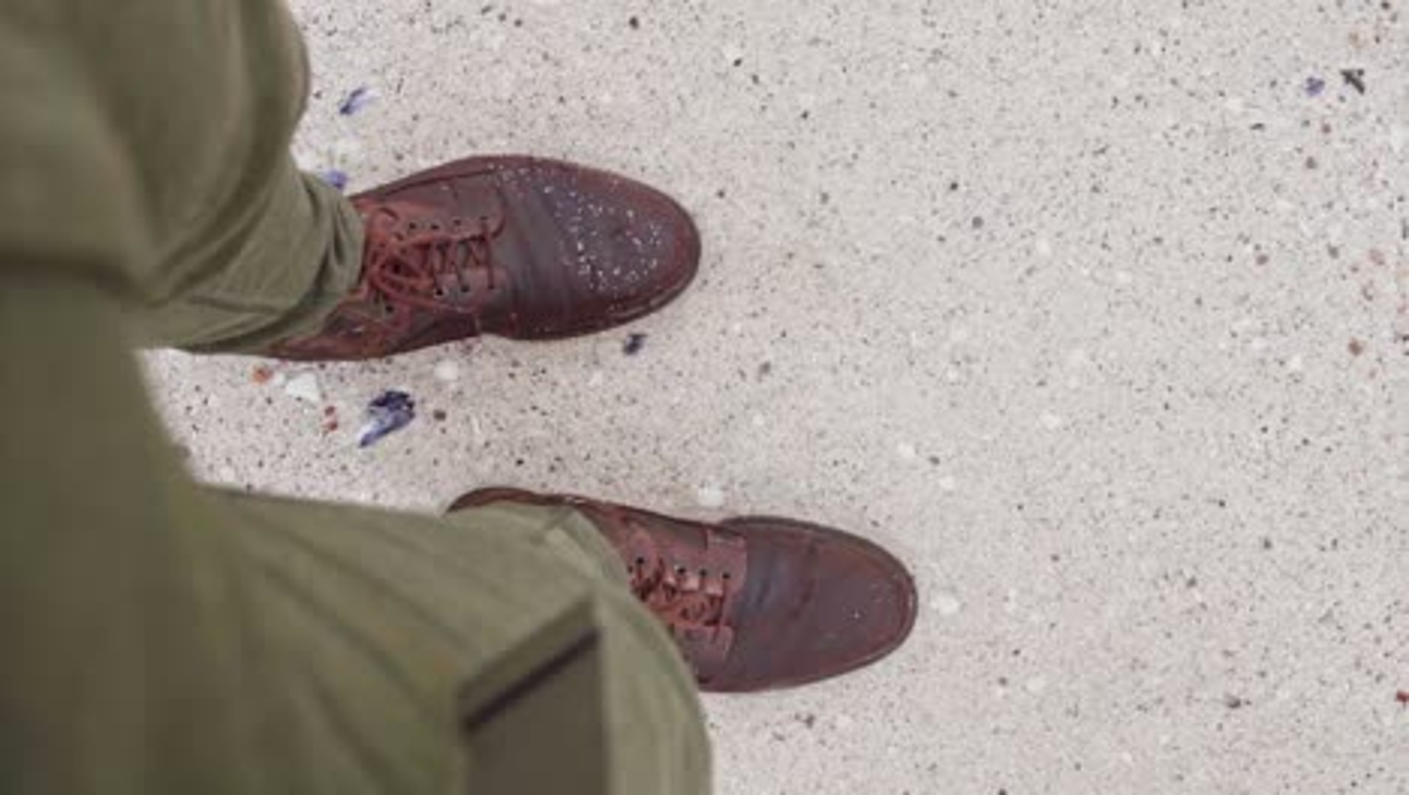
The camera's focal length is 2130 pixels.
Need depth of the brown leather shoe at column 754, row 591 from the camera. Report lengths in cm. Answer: 128.9 cm
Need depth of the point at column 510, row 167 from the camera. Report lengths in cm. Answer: 129.3 cm
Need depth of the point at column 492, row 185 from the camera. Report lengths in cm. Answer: 128.6 cm
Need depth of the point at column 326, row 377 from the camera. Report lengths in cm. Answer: 132.1 cm
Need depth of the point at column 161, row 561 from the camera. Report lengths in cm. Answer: 74.1 cm
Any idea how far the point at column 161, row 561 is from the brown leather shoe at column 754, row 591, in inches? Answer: 23.4 in
